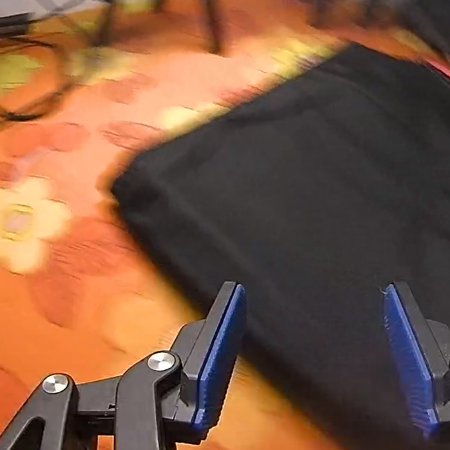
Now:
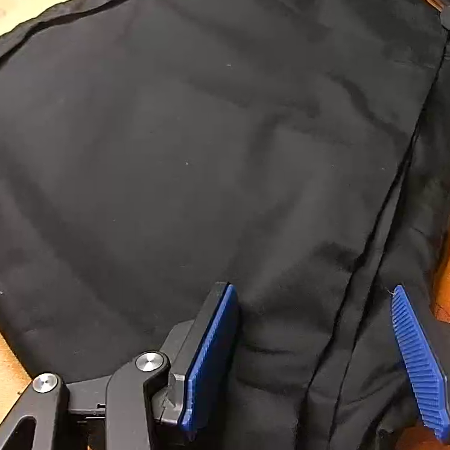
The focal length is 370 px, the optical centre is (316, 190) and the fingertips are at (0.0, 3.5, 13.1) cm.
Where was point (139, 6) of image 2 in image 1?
[306, 117]
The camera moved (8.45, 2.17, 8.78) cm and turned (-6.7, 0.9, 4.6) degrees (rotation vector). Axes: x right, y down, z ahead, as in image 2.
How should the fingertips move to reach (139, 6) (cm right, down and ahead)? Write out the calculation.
In image 1: (306, 117)
Lens distortion: too large to triangulate
Depth by eye: about 17.5 cm
Right of the camera: about -10.1 cm
Down from the camera: about -10.5 cm
Offset = (right, down, depth) - fingertips = (-10.1, -10.5, 17.5) - (0.0, 3.5, 13.1) = (-10.1, -14.0, 4.4) cm
Between the fingers? no
